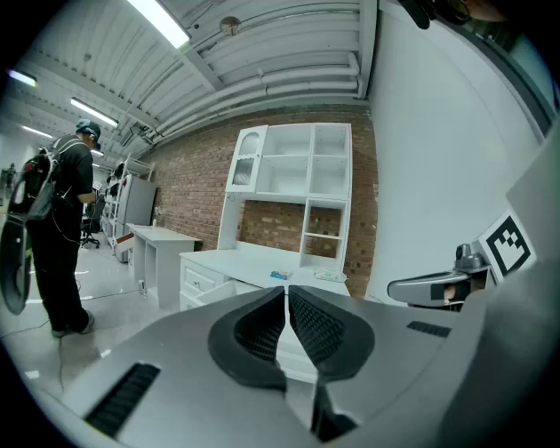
Quick one: depth of the desk seen at (255,261) (meters)? Leave out the unit. 0.9
Need depth of the spot at (265,225) from the camera. Give it in meters. Leave out the unit. 1.3
What distance separates the spot at (259,199) from the spot at (378,164) (meters)? Leave out the unit. 1.2
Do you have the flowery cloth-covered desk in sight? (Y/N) N.
